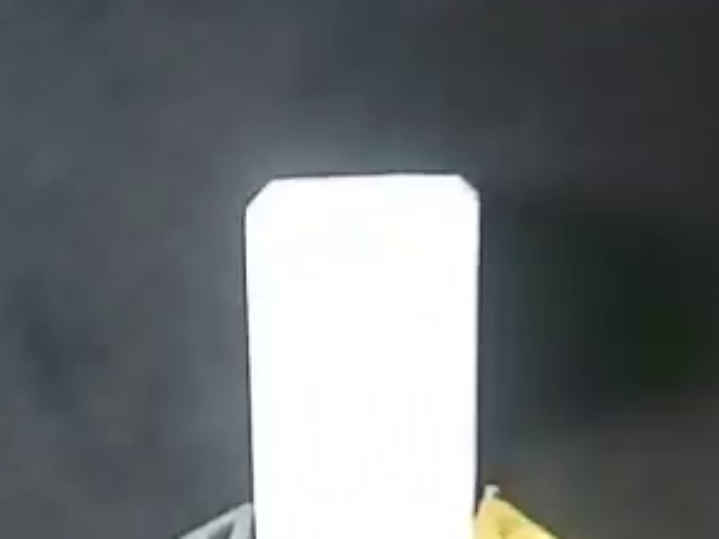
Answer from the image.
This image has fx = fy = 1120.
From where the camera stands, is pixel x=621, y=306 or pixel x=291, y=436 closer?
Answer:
pixel x=291, y=436
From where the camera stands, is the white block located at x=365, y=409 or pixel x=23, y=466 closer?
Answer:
the white block located at x=365, y=409
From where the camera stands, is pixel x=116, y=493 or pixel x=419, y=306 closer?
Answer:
pixel x=419, y=306
